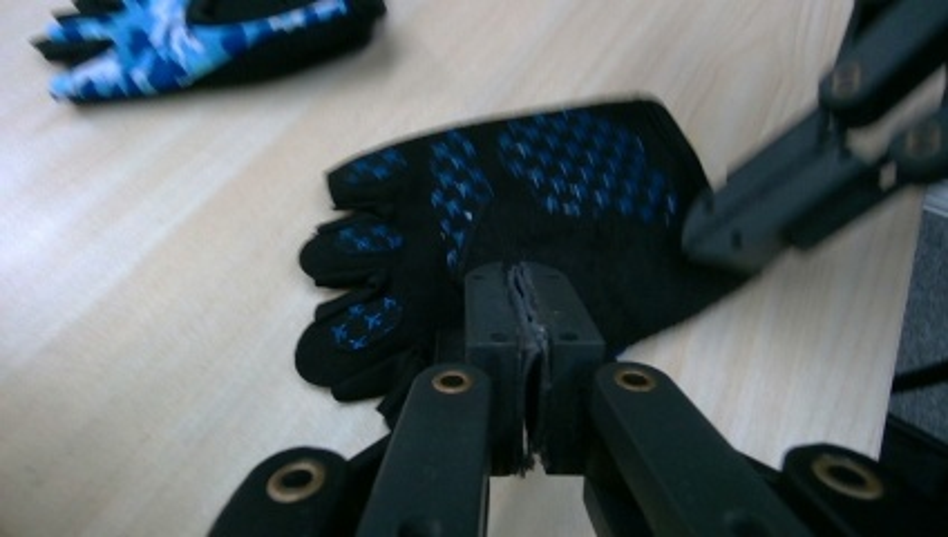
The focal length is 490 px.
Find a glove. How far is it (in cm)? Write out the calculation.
Location: (139, 48)
Opposite edges: (41, 50), (340, 50)
Apparent size = 340 - 41 = 299 px
Real size ≈ 10.3 cm
Distance from the camera = focal length · real size / apparent size = 490 · 10.3 / 299 = 16.9 cm
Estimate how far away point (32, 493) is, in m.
0.108
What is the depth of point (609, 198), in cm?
14.0
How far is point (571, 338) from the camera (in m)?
0.077
